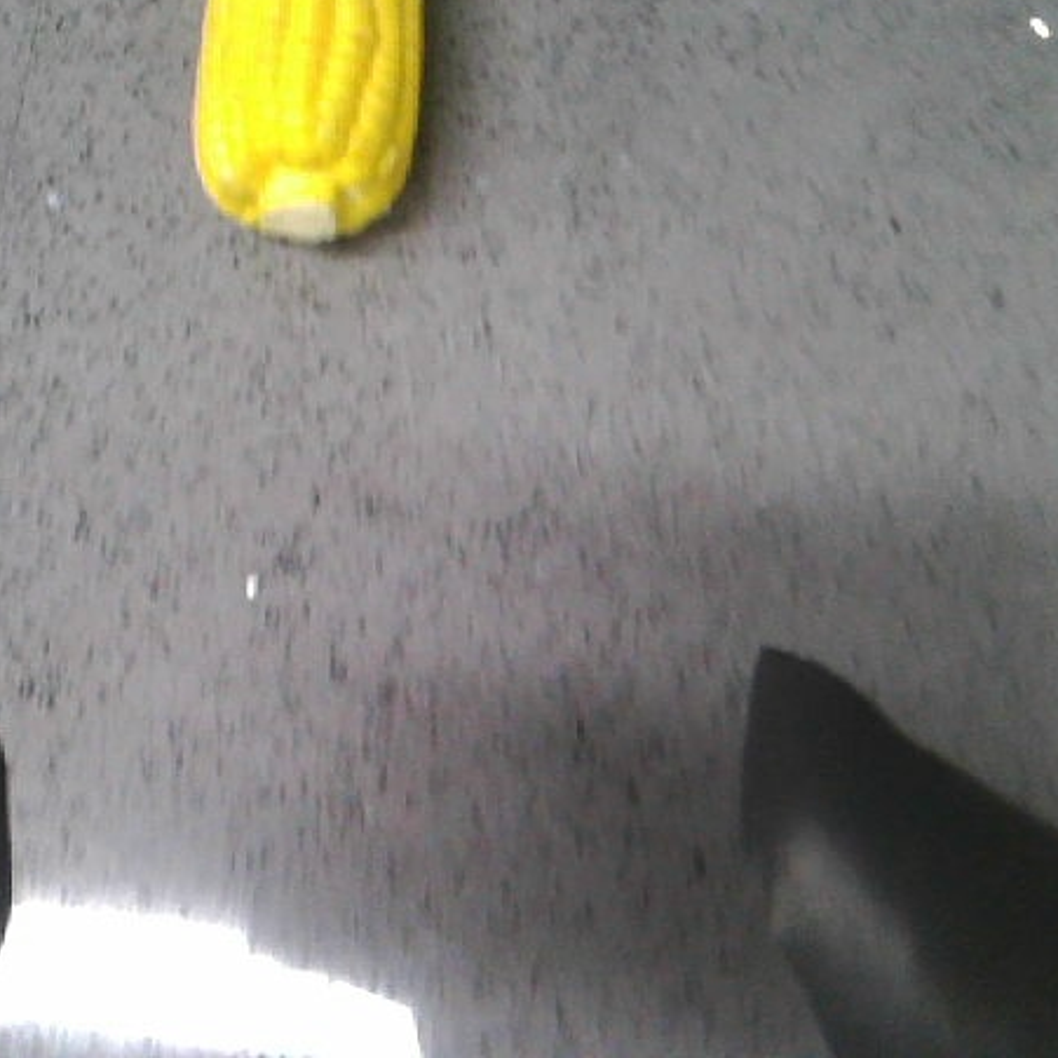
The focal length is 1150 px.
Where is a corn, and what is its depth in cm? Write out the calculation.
Pixel: (308, 71)
Opposite edges: (197, 79), (417, 89)
Size in the image = sqrt((417 - 197)^2 + (89 - 79)^2) = 220 px
Real size: about 4.9 cm
Depth = focal length * real size / size in the image = 1150 * 4.9 / 220 = 25.6 cm
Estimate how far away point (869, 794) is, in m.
0.092
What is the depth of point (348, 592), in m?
0.257
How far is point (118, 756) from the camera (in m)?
0.251
